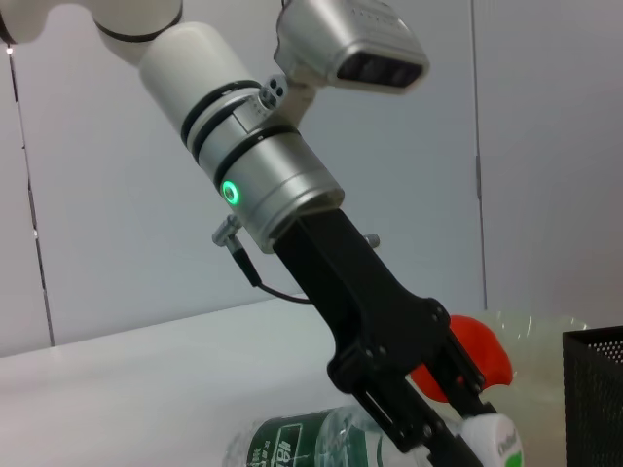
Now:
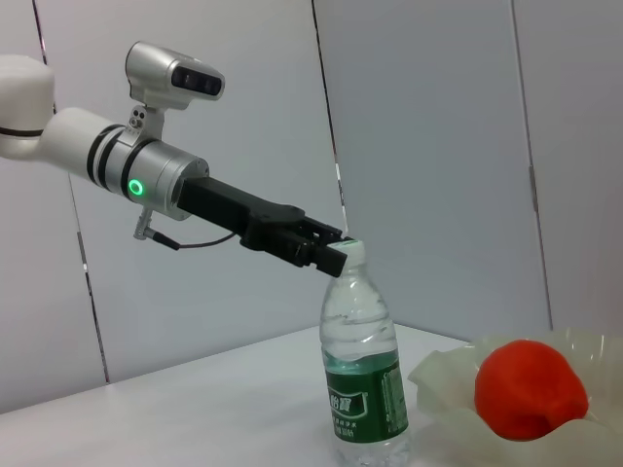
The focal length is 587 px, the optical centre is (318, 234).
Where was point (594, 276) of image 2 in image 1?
[527, 262]
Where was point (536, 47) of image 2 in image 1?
[490, 42]
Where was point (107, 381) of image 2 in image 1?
[52, 344]
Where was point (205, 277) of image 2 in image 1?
[157, 247]
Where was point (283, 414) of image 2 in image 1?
[228, 380]
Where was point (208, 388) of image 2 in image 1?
[155, 354]
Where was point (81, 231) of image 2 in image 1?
[31, 192]
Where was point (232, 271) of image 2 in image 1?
[184, 243]
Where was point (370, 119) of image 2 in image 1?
[329, 101]
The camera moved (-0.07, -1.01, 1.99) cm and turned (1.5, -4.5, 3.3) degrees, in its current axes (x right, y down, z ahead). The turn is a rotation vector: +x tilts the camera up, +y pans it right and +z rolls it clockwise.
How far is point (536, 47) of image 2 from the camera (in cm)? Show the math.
In image 1: (490, 42)
Lens distortion: small
Without the rotation = (490, 42) rotated by (-1.5, 4.5, -3.3) degrees = (528, 43)
Parallax in x = 528 - 536 = -8 px, too small to triangulate
Depth ~ 57.9 cm
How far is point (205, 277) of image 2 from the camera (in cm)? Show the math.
In image 1: (157, 247)
Lens distortion: small
Without the rotation = (157, 247) rotated by (-1.5, 4.5, -3.3) degrees = (207, 270)
Parallax in y = 270 - 277 = -7 px, too small to triangulate
Depth ~ 87.5 cm
